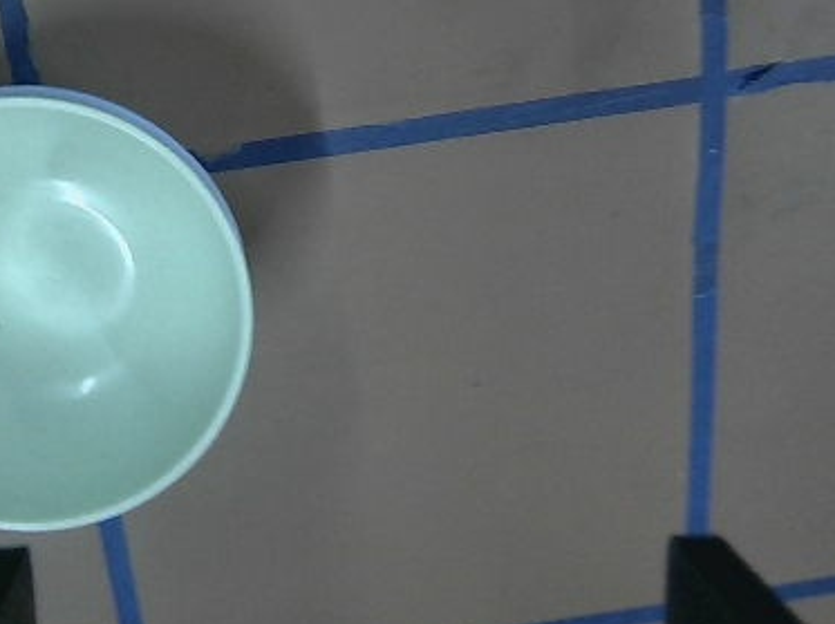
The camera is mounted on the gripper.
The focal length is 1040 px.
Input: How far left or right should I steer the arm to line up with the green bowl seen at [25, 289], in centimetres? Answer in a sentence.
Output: The lateral move that lines the hand up with the green bowl seen at [25, 289] is 9.8 centimetres to the left.
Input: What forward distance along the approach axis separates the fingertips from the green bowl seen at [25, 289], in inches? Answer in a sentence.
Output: Along the tool axis, the green bowl seen at [25, 289] sits beyond the tool tip by 8.4 inches.
